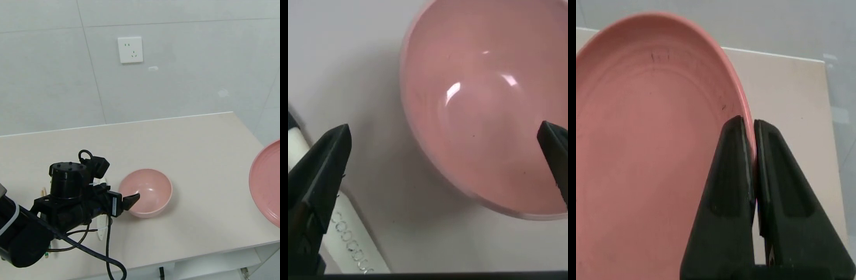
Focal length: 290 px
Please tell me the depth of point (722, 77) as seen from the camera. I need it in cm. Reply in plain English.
The camera is separated from point (722, 77) by 14 cm.
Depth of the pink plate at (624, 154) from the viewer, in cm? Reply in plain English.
The distance from the camera to the pink plate at (624, 154) is 19 cm.
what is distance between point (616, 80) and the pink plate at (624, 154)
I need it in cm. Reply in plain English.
As the crow flies, point (616, 80) to the pink plate at (624, 154) is 5 cm.
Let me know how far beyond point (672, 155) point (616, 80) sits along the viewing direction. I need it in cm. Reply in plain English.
Relative to the camera, point (616, 80) is deeper than point (672, 155) by 3 cm.
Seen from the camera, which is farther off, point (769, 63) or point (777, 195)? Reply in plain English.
Of point (769, 63) and point (777, 195), the more remote from the camera is point (769, 63).
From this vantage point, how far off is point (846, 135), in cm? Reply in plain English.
The camera depth at point (846, 135) is 86 cm.
